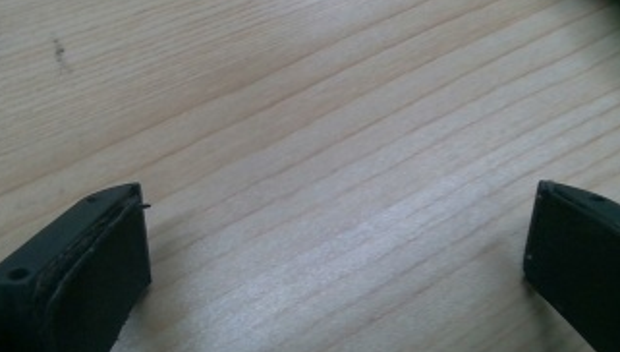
how far away is point (x=277, y=248) from the camera in this shot
Measure in cm. -> around 10.5 cm
Given 19 cm, is point (x=362, y=306) nearer the camera than that? Return a boolean. -> true
Point (x=402, y=132) is how far from the camera, in cm? -> around 12.0 cm
Tell me how far into the scene point (x=296, y=325) sits, measured from the camera. Measure in cm. -> around 9.7 cm
Depth to point (x=570, y=180), please. Measure in cm. -> around 11.4 cm
Taking depth into account, what's the distance between point (x=514, y=310) and point (x=296, y=325), in cm? -> around 5.1 cm
Between point (x=570, y=180) and point (x=277, y=248), how far is it, in cm? -> around 8.0 cm
Estimate depth: point (x=514, y=310). Measure in cm. -> around 9.9 cm
